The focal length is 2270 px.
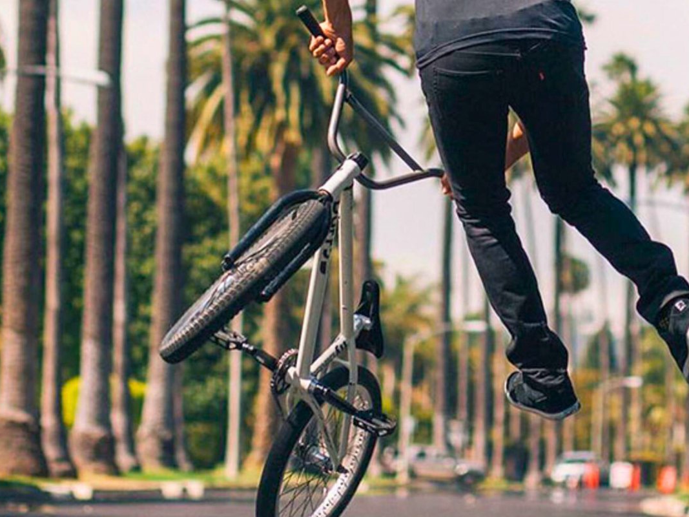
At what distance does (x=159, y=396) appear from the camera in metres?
54.5

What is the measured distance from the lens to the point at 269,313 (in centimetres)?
5828

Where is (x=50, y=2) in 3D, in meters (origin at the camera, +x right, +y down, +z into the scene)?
(-5.99, -5.21, 46.59)

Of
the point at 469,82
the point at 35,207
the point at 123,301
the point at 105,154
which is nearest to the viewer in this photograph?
the point at 469,82

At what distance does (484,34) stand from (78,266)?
74.8m

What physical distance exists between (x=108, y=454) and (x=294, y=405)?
43851 millimetres

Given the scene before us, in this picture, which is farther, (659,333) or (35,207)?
(35,207)

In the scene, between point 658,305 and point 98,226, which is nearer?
point 658,305

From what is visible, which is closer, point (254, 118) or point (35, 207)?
point (35, 207)

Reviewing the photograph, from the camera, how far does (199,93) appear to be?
2519 inches

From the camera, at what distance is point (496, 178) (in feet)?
17.6

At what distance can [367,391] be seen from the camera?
228 inches

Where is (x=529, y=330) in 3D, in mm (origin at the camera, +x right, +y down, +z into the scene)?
(454, 176, 5535)

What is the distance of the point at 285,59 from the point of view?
62.1 m

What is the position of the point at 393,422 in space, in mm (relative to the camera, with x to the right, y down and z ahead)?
(122, 407, 5614)

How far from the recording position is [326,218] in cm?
522

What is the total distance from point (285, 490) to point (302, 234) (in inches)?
29.6

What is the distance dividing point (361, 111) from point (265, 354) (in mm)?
600

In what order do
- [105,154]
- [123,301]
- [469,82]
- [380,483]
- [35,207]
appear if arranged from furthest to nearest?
[380,483], [123,301], [105,154], [35,207], [469,82]

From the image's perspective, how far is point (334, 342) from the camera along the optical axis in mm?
5640

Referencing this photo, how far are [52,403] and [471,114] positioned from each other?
1679 inches

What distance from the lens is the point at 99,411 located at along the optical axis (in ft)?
161

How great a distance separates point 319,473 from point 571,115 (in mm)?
1187
